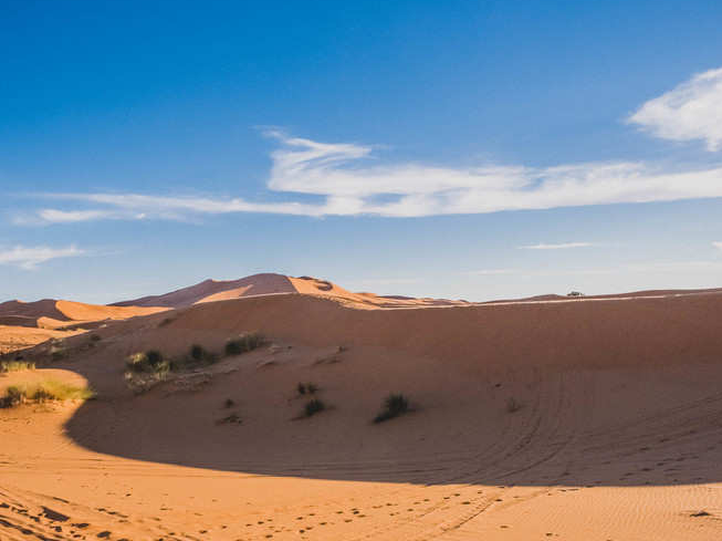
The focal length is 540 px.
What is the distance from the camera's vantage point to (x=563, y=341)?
14.5m

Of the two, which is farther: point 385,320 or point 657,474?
point 385,320

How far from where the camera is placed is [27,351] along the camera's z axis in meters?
26.4

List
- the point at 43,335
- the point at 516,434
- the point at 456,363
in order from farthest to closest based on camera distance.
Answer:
the point at 43,335, the point at 456,363, the point at 516,434

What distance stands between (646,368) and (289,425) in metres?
8.33

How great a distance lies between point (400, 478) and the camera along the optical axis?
27.0 feet

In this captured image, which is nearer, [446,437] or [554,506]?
[554,506]

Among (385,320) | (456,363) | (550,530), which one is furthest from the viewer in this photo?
(385,320)

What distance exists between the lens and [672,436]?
350 inches

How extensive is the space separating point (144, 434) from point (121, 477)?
3.76 m

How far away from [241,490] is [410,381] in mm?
7056

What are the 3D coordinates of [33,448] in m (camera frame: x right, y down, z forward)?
(-6.67, 3.63, 10.98)

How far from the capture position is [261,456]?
34.4ft

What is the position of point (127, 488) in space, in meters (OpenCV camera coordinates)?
(-3.52, 3.29, 8.12)

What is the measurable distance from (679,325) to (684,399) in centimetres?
383

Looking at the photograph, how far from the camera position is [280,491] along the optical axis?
783cm

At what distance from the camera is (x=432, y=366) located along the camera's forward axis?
1512cm

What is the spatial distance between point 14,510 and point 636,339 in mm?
13285

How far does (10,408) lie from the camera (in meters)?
13.6

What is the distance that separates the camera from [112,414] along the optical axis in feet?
46.3

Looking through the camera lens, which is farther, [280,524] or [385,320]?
[385,320]

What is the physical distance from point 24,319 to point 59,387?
35916mm

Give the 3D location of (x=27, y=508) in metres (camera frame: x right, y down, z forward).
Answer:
(-4.20, 2.99, 6.76)
